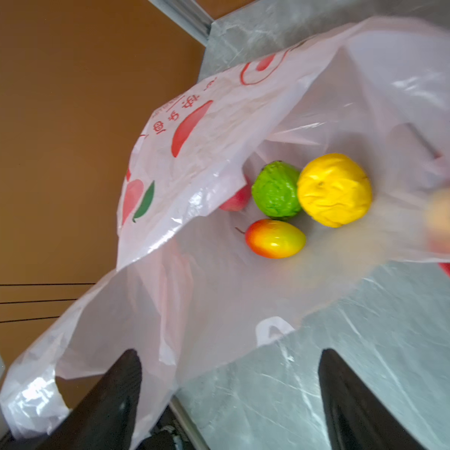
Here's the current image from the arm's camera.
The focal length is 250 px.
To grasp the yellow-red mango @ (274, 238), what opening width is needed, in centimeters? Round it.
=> Just about 4 centimeters.
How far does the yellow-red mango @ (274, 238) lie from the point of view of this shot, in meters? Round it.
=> Roughly 0.30 meters.
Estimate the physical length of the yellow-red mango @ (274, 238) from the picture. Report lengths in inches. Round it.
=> close to 3 inches
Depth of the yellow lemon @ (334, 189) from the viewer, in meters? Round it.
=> 0.26 meters from the camera.
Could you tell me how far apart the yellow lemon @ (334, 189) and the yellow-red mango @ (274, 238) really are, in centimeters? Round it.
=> Looks like 9 centimeters.
